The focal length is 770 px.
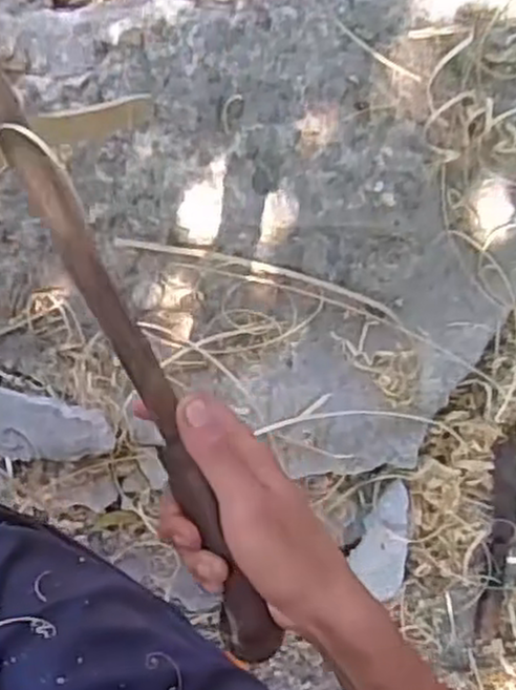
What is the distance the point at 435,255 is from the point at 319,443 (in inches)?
9.36

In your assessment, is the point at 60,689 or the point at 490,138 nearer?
the point at 60,689

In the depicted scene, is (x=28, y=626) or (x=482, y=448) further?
(x=482, y=448)

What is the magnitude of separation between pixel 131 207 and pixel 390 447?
367 millimetres

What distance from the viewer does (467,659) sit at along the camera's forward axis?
2.804 feet

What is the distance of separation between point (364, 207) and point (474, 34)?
18.2cm

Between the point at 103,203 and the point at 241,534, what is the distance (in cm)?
52.4

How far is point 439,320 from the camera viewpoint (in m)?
0.875

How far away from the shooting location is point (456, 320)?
0.875 meters

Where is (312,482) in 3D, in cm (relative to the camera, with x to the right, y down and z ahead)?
(6.0, 15.3, 83.9)

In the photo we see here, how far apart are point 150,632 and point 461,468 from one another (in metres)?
0.441

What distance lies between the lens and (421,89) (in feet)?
2.796

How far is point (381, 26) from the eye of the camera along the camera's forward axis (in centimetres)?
86.8

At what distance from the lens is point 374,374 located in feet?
2.758

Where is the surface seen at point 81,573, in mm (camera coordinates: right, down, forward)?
(-138, 177, 572)

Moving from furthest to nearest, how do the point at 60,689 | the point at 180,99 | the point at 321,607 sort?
1. the point at 180,99
2. the point at 60,689
3. the point at 321,607

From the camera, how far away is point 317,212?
844mm

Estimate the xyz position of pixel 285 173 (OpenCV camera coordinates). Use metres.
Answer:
(0.027, -0.164, 0.836)

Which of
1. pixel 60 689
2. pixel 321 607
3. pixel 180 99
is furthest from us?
pixel 180 99

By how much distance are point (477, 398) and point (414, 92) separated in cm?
32.1

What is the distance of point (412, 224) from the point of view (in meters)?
0.866

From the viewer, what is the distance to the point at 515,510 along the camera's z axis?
2.846 ft
